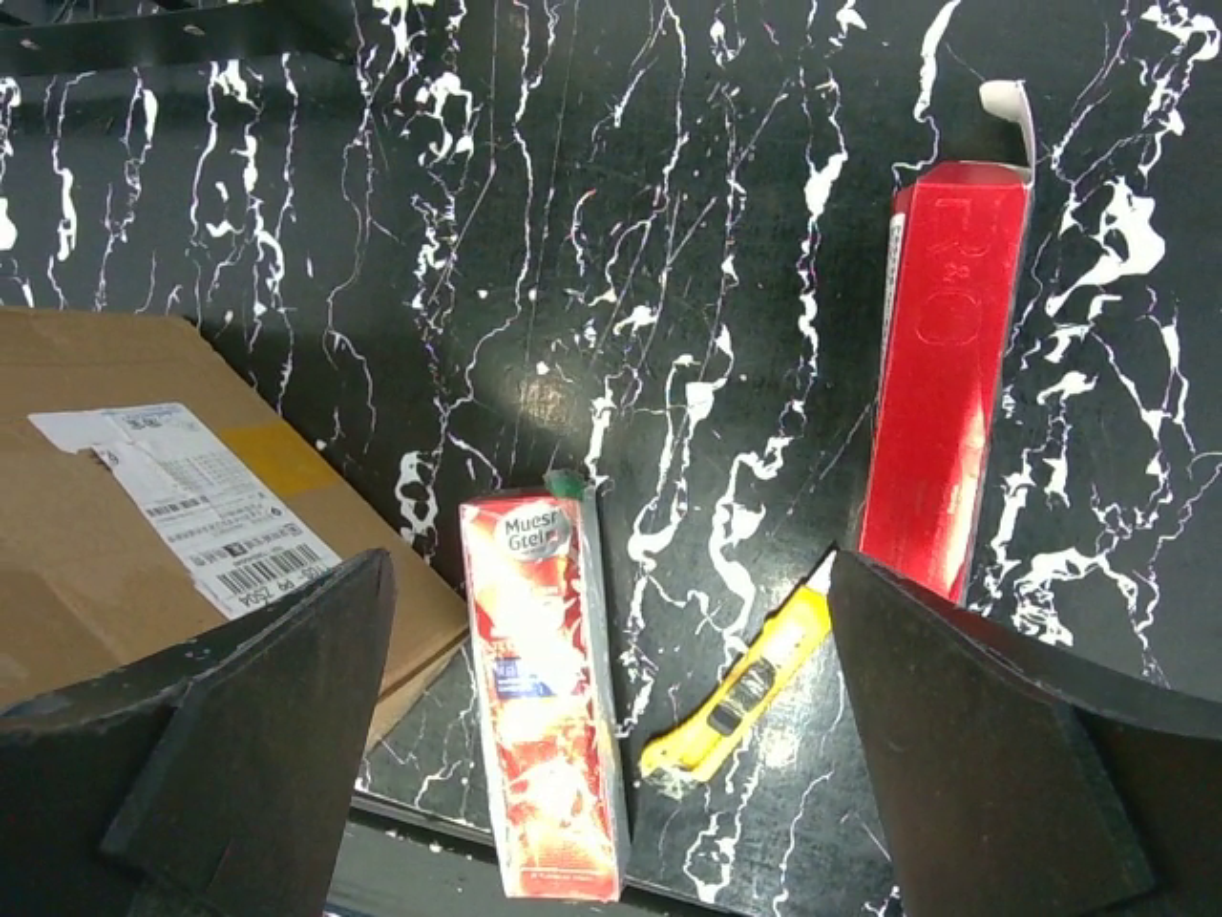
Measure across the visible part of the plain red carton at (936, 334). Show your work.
Actual size ≈ 4.3 cm
Edges: (885, 326), (1004, 345)
Size in pixels = √((1004 − 885)² + (345 − 326)²) = 121 px
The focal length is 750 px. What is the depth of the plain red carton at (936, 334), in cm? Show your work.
Distance from the camera = focal length × actual size / size in pixels = 750 × 4.3 / 121 = 26.7 cm
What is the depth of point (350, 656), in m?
0.123
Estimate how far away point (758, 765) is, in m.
0.368
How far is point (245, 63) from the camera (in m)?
0.396
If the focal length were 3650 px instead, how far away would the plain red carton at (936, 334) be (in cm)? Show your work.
Distance from the camera = focal length × actual size / size in pixels = 3650 × 4.3 / 121 = 129.7 cm
